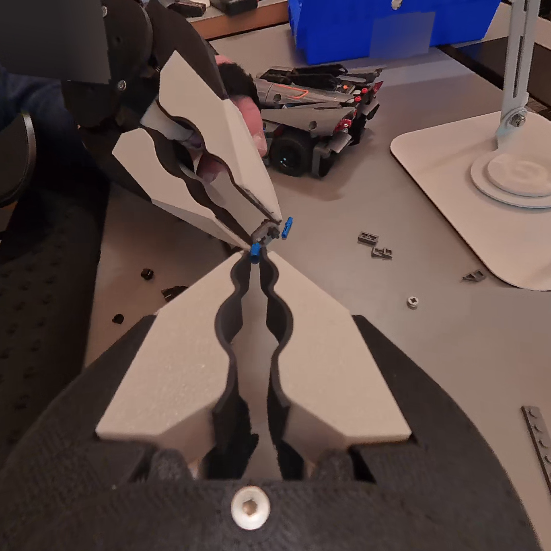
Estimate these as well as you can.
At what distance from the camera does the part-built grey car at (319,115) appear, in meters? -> 0.312 m
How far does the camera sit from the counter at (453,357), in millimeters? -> 226 mm
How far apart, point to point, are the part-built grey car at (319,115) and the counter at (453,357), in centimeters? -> 23.7 cm
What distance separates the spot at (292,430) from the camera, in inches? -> 2.8 in
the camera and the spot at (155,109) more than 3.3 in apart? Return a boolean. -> true
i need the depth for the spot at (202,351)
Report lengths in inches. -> 3.2 in
